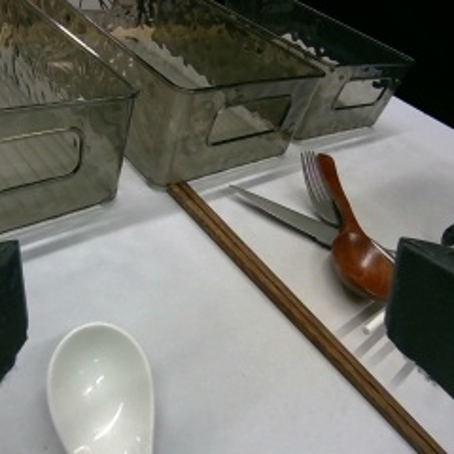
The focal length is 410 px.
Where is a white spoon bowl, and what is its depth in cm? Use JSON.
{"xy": [99, 392], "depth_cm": 17.1}
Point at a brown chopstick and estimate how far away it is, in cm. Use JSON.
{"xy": [184, 193], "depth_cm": 28.7}
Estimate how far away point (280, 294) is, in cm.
24.0
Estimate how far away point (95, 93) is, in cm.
25.6
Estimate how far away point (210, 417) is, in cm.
18.1
